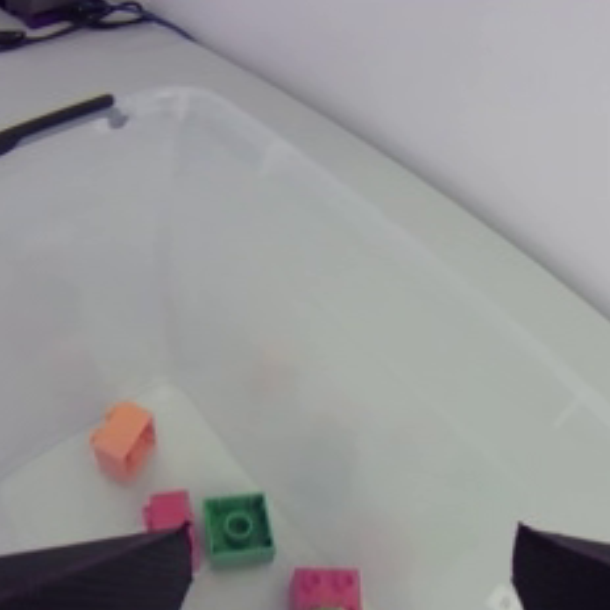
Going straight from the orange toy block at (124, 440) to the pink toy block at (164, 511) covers four centimetres.
